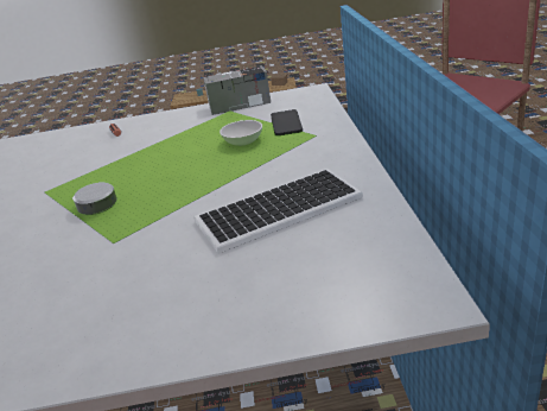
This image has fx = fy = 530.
The distance between the lens and the bowl near <240, 131> is 135.2 cm.
The camera is separated from the keyboard near <274, 209> by 99.5 cm.
Seen from the camera, the phone near <286, 122> lies at a depth of 137.1 cm.
Judging by eye, the box near <237, 89> is 150.5 cm from the camera.
Between the point at <273, 200> and the point at <377, 375>, the one lying at greater depth is the point at <377, 375>.
Comparing the point at <240, 102> with the point at <97, 209>, the nearer to the camera is the point at <97, 209>.
